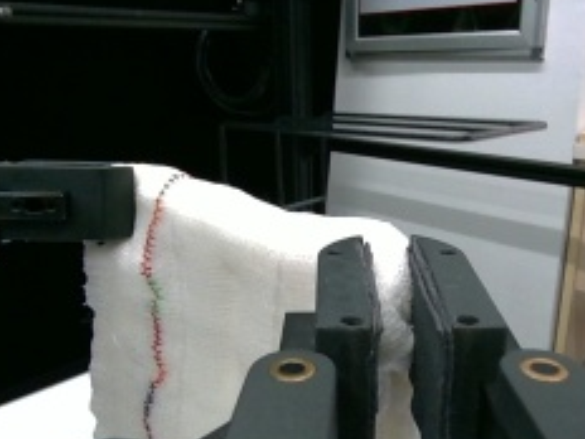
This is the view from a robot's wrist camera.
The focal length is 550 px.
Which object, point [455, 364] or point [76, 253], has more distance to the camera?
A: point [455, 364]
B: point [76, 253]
B: point [76, 253]
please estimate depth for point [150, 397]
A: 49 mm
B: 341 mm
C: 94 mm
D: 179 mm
D: 179 mm
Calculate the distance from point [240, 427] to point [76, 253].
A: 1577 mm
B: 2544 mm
A: 1577 mm
